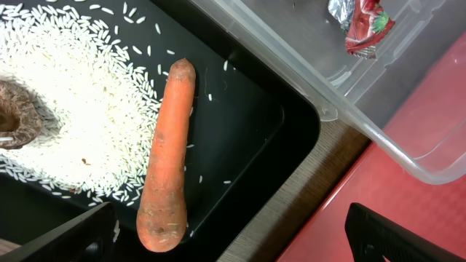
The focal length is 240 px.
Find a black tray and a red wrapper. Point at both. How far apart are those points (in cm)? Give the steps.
Black tray: pixel (255, 128), depth ≈ 19.7 cm
Red wrapper: pixel (373, 24), depth ≈ 15.7 cm
Gap across the image ≈ 10.2 cm
Depth gap = 19.7 − 15.7 = 4.0 cm
Total distance = √(gap across the image² + depth gap²) = √(10.2² + 4.0²) = 11.0 cm
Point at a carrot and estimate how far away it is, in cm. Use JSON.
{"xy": [161, 222], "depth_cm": 17.0}
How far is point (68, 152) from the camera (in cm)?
17.5
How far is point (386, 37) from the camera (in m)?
0.187
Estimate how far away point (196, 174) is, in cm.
20.2
